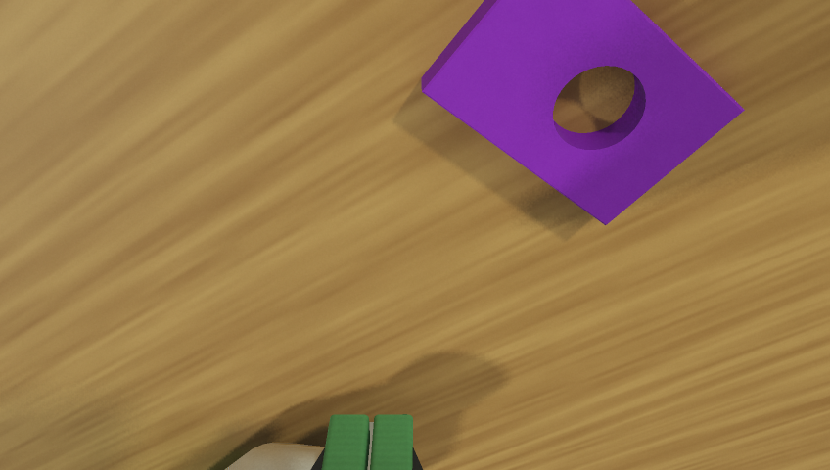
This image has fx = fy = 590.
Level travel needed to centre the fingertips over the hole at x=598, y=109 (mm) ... 76
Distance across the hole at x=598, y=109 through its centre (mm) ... 21
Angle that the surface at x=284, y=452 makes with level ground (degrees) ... 57
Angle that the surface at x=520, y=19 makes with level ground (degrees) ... 0
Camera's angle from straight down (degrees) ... 37
